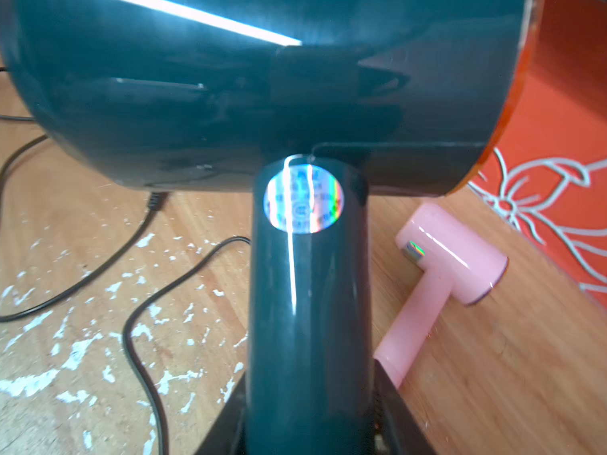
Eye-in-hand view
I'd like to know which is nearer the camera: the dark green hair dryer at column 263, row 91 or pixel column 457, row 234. dark green hair dryer at column 263, row 91
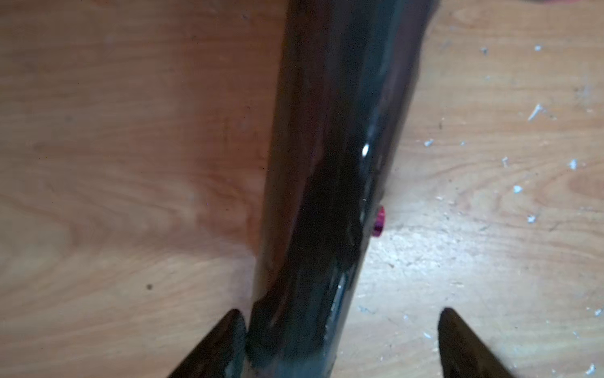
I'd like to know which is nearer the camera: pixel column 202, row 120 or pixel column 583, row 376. pixel column 202, row 120
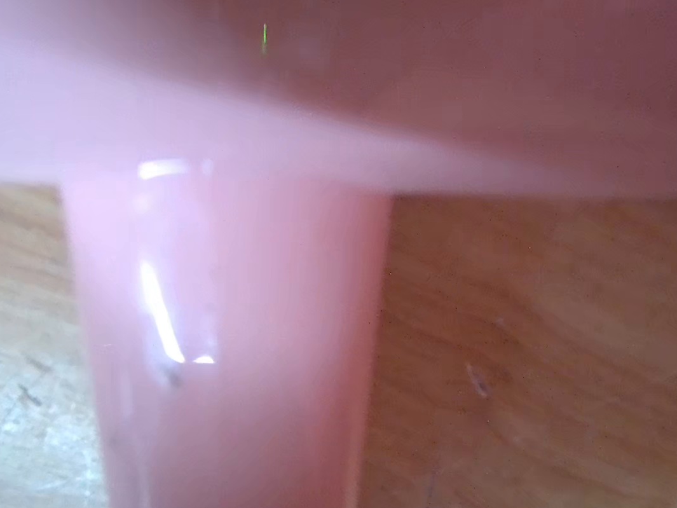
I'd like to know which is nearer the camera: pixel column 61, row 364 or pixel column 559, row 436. pixel column 61, row 364
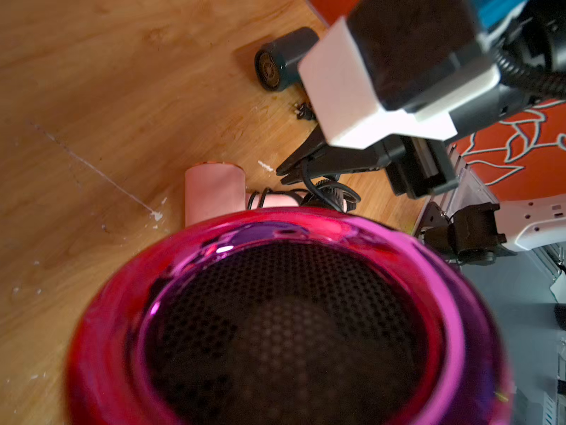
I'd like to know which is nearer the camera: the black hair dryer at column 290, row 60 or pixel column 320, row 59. pixel column 320, row 59
